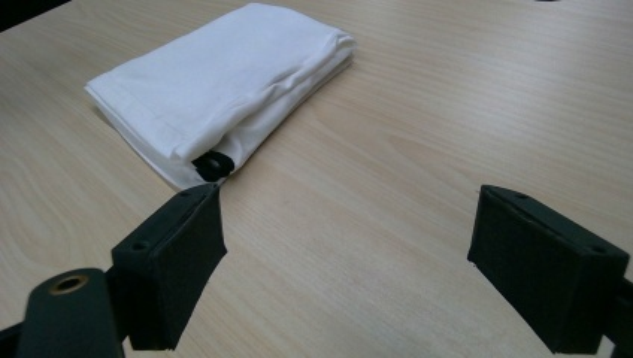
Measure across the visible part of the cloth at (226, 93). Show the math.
Actual size ≈ 19.4 cm
Opposite edges: (126, 141), (349, 35)
Size in pixels = √((349 - 126)² + (141 - 35)²) = 247 px
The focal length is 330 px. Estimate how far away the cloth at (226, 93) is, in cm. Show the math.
Distance from the camera = focal length · actual size / size in pixels = 330 · 19.4 / 247 = 25.9 cm
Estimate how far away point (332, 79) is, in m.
0.273
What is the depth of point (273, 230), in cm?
18.9
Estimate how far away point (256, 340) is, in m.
0.155
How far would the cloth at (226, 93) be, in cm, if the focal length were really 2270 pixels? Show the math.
Distance from the camera = focal length · actual size / size in pixels = 2270 · 19.4 / 247 = 178.3 cm
